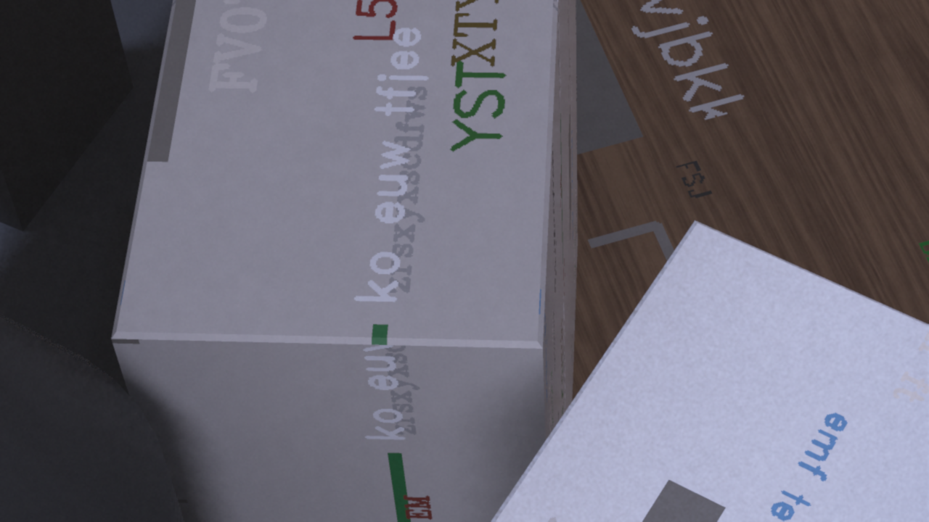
- Depth-wise, which is further back, point (541, 337) or point (576, 267)?
- point (576, 267)
- Depth-wise, which is further back, point (200, 39) or point (720, 325)?
- point (200, 39)
- Depth-wise, which is further back, point (823, 296) or point (408, 512)?
- point (408, 512)
- depth from camera for point (782, 251)
Measure in centimeters.
- 57.6 centimetres
- Work out how far point (823, 296) is from point (200, 39). Measure in centimeters.
- 11.8 centimetres
- Now find how far point (541, 337) is from point (782, 251). Measure in centimeters.
- 25.7 centimetres
